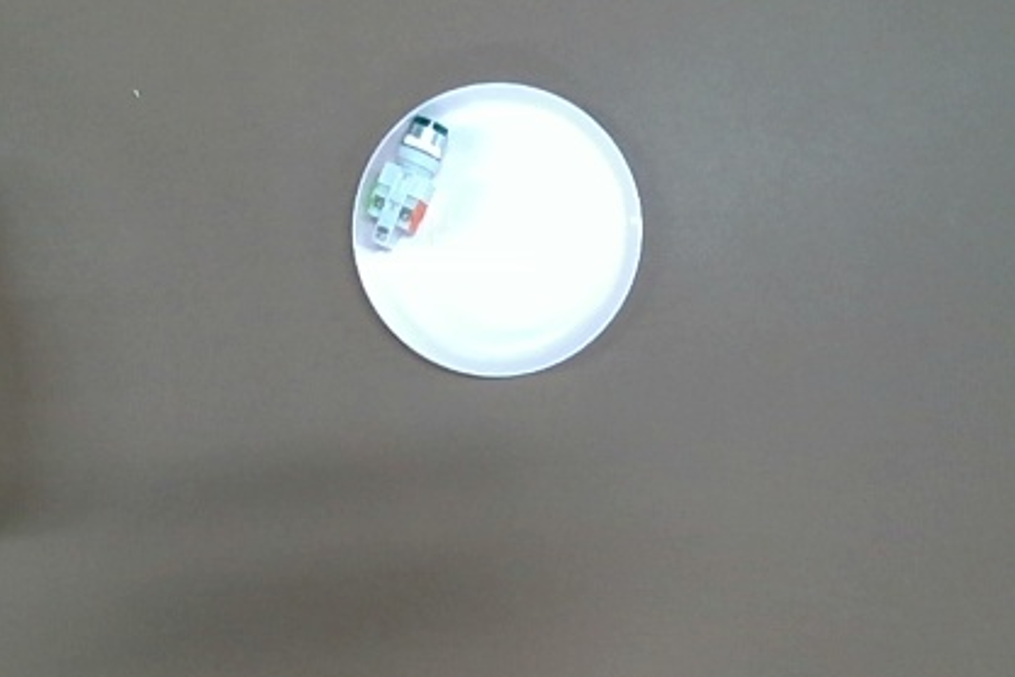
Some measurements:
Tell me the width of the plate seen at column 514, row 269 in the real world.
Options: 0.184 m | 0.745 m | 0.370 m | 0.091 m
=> 0.184 m
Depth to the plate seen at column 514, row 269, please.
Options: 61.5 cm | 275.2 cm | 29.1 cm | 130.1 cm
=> 61.5 cm
